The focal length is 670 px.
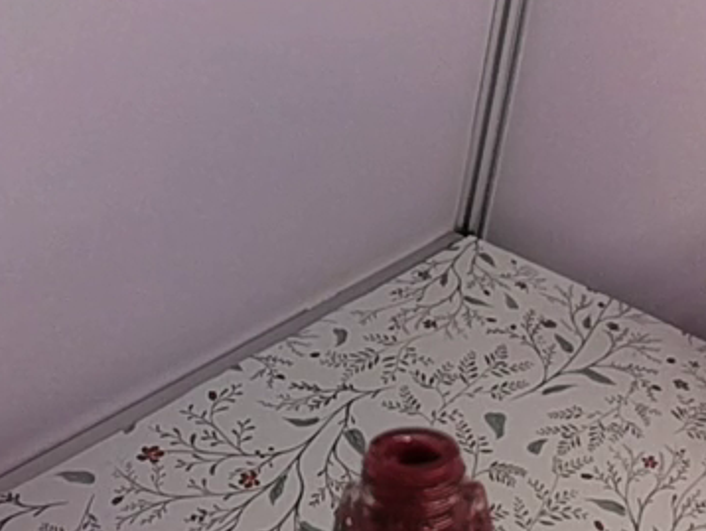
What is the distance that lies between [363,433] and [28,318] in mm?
262

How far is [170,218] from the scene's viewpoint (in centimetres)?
49.8

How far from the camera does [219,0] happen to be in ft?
1.47

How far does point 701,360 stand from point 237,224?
0.48 metres

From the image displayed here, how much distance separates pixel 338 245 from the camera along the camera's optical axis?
684mm

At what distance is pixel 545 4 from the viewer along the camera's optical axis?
0.71 metres

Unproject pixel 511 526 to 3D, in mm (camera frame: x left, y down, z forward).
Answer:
(-109, 183, 439)

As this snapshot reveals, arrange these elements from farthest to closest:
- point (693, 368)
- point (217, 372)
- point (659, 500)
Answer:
point (693, 368) > point (217, 372) > point (659, 500)

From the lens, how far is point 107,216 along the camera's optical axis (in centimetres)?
45.1

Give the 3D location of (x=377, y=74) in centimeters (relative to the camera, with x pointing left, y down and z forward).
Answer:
(-2.2, -18.1, 62.0)

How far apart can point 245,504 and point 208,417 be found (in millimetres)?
91

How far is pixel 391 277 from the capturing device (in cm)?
72.8

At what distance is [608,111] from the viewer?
707 mm

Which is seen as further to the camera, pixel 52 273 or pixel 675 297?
pixel 675 297

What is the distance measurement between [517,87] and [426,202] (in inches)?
7.01

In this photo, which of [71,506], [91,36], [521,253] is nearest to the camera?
[91,36]

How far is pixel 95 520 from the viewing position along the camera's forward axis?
0.41 meters

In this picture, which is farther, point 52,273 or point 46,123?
point 52,273

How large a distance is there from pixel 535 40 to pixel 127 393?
0.58 m

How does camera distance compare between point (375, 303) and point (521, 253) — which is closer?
point (375, 303)

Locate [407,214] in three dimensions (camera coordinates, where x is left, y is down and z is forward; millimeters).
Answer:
(-62, -59, 769)

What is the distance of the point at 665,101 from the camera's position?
0.66 meters

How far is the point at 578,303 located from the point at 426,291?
0.556 feet
